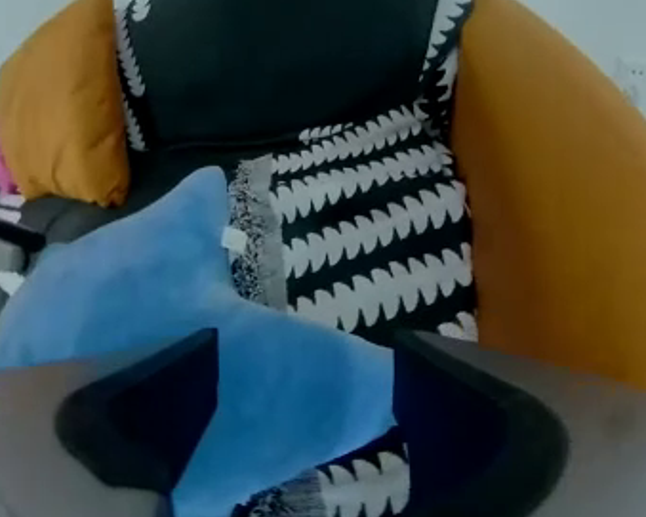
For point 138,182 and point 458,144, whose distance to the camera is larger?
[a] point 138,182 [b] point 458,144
a
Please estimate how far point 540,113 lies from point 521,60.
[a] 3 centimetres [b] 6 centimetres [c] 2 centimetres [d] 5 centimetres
b
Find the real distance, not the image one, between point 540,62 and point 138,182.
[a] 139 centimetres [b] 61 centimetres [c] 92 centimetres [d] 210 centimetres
b
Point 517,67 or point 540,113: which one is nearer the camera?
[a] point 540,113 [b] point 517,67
a
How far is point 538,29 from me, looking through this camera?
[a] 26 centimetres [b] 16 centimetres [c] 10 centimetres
b
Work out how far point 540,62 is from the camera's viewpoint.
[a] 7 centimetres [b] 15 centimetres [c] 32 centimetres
b
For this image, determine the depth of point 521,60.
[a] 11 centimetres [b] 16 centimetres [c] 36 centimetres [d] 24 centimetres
b
